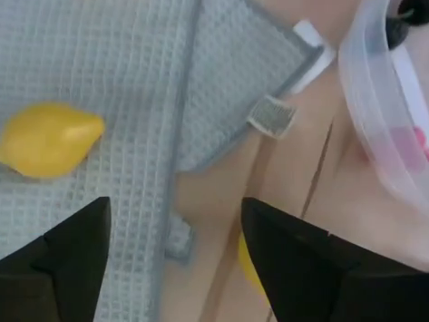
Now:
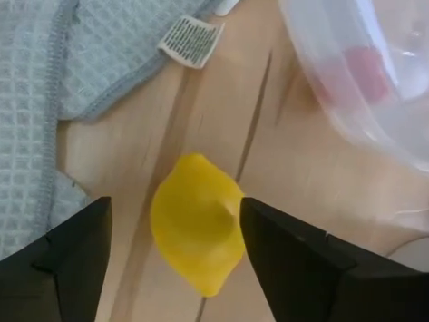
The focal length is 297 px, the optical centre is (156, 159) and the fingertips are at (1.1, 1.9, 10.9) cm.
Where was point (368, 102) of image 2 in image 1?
[408, 169]
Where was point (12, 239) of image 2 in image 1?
[141, 257]
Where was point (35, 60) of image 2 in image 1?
[163, 132]
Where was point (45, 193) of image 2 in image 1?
[164, 226]
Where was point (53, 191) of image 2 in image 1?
[170, 225]
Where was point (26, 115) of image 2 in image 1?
[153, 170]
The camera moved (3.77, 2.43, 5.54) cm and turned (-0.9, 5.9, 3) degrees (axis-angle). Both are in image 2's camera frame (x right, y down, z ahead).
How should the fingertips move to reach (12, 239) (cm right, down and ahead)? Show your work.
Match in image 1: (141, 257)
Lens distortion: small
Corrected for the turn = (141, 257) rotated by (0.9, -5.9, -3) degrees = (115, 254)
Parallax in x = 115 - 12 = 103 px
Pixels from centre = 115 - 156 = -41 px
Depth = (focal length * move right - pixels from centre * move ahead) / parallax = (297 * 3.77 - (-41) * 5.54) / 103 = (1119.69 - (-227.14)) / 103 = 1346.83 / 103 = 13.1 cm
Right of the camera = (x - centre x) * depth / focal length = (12 - 156) * 13.1 / 297 = -6.4 cm
Down from the camera = (y - centre y) * depth / focal length = (239 - 159) * 13.1 / 297 = 3.5 cm
Offset = (right, down, depth) - fingertips = (-6.4, 3.5, 13.1) - (1.1, 1.9, 10.9) = (-7.5, 1.6, 2.2) cm
Between the fingers? no
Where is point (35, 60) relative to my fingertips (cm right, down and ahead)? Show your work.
Match in image 1: (163, 132)
Lens distortion: small
Corrected for the turn = (163, 132) rotated by (0.9, -5.9, -3) degrees = (131, 128)
Parallax in x = 131 - 35 = 96 px
Pixels from centre = 131 - 156 = -25 px
Depth = (focal length * move right - pixels from centre * move ahead) / parallax = (297 * 3.77 - (-25) * 5.54) / 96 = (1119.69 - (-138.5)) / 96 = 1258.19 / 96 = 13.1 cm
Right of the camera = (x - centre x) * depth / focal length = (35 - 156) * 13.1 / 297 = -5.3 cm
Down from the camera = (y - centre y) * depth / focal length = (60 - 159) * 13.1 / 297 = -4.4 cm
Offset = (right, down, depth) - fingertips = (-5.3, -4.4, 13.1) - (1.1, 1.9, 10.9) = (-6.4, -6.3, 2.2) cm
Between the fingers? no
